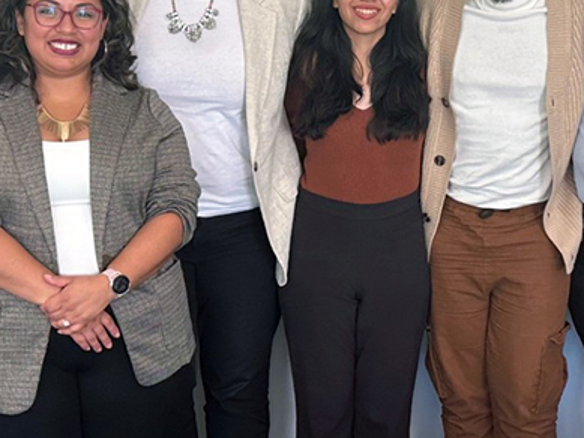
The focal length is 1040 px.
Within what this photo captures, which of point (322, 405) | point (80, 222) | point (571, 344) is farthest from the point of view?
point (571, 344)

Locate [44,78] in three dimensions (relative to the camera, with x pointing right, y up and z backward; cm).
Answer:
(-51, 29, -225)

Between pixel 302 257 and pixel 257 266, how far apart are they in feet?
0.51

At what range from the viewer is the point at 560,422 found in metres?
3.16

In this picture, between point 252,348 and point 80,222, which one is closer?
point 80,222

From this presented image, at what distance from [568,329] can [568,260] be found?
1.30 feet

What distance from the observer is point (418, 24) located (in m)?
2.59

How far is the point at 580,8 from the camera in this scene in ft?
8.32

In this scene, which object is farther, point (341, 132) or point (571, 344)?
point (571, 344)

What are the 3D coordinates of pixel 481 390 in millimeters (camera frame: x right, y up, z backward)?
(496, -451, -2691)

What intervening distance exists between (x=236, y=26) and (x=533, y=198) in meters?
0.84

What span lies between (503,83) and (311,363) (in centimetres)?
83

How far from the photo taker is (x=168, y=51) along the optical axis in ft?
8.36

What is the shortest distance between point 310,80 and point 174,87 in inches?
12.7

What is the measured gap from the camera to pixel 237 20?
2.58 meters

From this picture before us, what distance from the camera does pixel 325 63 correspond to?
2515 mm

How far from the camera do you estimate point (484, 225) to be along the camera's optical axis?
8.38 feet

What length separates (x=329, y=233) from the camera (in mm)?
2519

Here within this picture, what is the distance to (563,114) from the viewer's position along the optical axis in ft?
8.10

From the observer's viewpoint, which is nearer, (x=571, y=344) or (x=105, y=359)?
(x=105, y=359)

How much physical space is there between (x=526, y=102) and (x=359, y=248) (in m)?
0.54

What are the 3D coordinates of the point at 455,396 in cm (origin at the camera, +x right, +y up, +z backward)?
(43, -47, -270)

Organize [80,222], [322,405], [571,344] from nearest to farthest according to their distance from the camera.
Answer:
[80,222] → [322,405] → [571,344]
